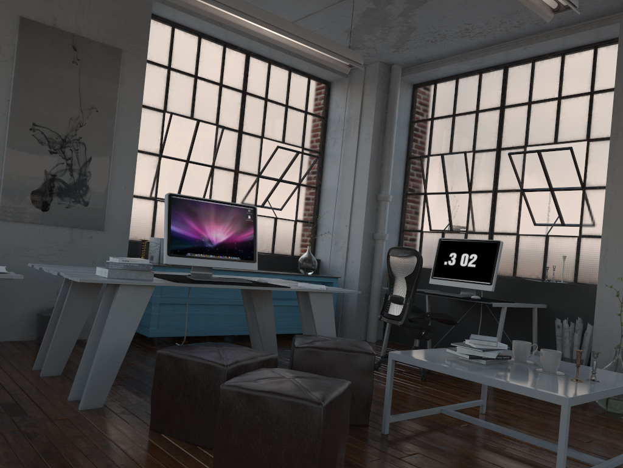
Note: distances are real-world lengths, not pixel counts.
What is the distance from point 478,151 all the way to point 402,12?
1.76 meters

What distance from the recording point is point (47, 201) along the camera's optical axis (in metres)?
4.53

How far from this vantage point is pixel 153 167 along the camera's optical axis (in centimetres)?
547

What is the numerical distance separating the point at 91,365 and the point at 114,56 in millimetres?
3020

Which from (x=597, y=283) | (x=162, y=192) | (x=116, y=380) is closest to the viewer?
(x=116, y=380)

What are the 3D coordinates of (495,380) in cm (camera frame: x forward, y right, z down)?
(246, 84, 60)

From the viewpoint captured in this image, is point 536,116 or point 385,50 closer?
point 536,116

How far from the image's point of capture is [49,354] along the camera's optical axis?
11.3ft

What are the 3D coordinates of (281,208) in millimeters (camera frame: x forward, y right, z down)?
(6923, -387, -517)

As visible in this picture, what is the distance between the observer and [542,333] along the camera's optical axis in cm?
507

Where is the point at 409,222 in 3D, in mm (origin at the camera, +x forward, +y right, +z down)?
(6610, 1204, -330)

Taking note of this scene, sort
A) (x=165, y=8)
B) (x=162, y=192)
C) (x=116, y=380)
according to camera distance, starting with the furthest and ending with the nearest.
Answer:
(x=162, y=192) → (x=165, y=8) → (x=116, y=380)

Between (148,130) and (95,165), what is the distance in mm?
834

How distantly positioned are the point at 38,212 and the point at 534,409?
13.7 ft

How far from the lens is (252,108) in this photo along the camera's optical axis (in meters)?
6.20

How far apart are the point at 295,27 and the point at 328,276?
279 centimetres

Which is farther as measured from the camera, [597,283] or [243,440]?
[597,283]

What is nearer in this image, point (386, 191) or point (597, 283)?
point (597, 283)

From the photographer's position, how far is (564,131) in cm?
524

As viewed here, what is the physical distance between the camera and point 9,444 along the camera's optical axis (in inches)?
91.1

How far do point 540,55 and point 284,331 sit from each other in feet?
12.6

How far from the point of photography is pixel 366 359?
9.92 feet

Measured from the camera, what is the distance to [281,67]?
642cm
